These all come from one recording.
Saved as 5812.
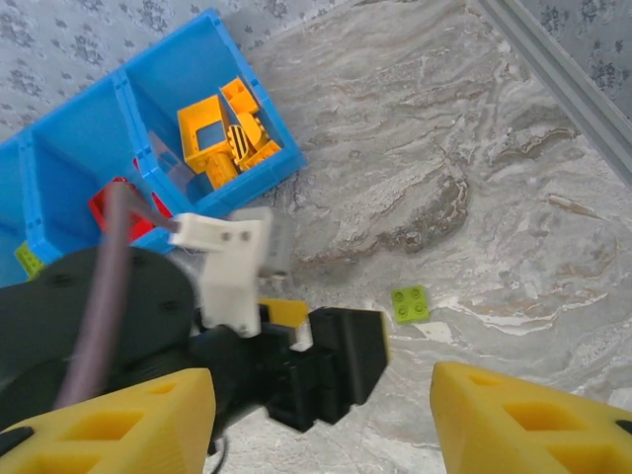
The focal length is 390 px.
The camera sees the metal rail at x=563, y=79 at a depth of 44.4cm.
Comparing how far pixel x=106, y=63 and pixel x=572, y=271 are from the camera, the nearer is pixel x=572, y=271.
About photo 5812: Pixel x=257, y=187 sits 46.2cm from the camera.
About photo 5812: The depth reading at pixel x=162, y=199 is 43.3cm.
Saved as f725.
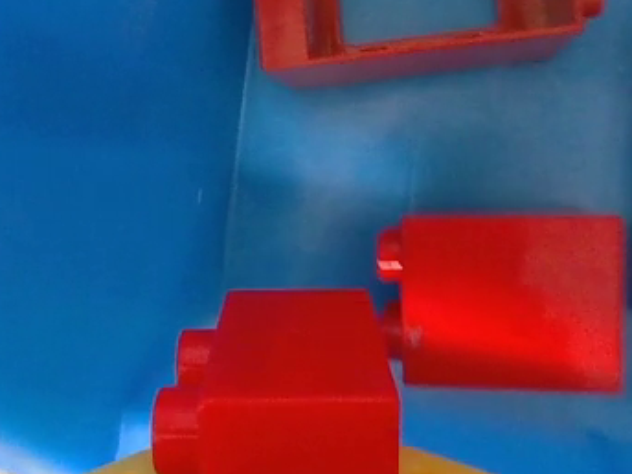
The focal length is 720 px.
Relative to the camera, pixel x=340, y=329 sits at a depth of 8.1cm.
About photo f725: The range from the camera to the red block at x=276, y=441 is 6.5cm.
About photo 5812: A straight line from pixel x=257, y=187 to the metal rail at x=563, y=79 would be 37.9cm long.
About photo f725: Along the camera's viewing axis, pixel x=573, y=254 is 13.1cm out.
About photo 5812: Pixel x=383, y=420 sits 35.9cm from the camera.
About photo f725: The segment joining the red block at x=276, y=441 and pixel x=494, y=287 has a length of 7.7cm.
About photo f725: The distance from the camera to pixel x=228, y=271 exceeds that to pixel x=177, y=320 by 2.6cm.
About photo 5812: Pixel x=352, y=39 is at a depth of 56.4cm.
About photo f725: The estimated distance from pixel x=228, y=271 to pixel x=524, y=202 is 6.9cm.
